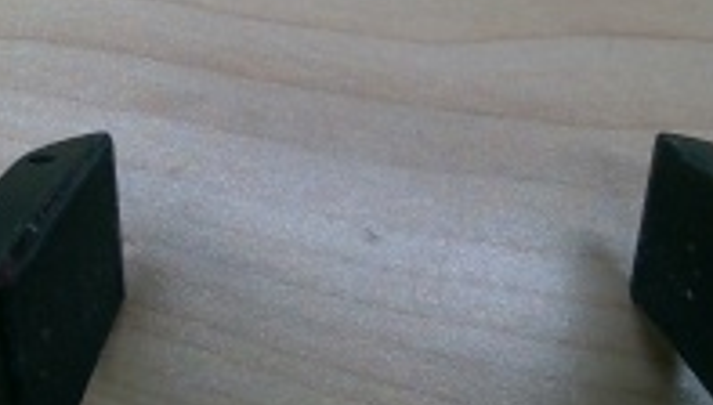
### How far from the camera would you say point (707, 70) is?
0.125 m

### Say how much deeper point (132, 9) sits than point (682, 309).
0.038 m

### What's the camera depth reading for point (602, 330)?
0.106 m

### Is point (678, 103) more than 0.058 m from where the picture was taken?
yes

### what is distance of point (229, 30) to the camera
0.123 m

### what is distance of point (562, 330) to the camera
0.106 m

